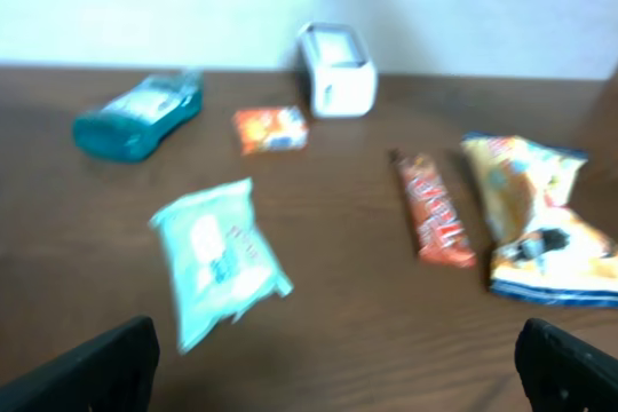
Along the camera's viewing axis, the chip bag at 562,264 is thirty-two centimetres out.
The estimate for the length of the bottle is fifteen centimetres.
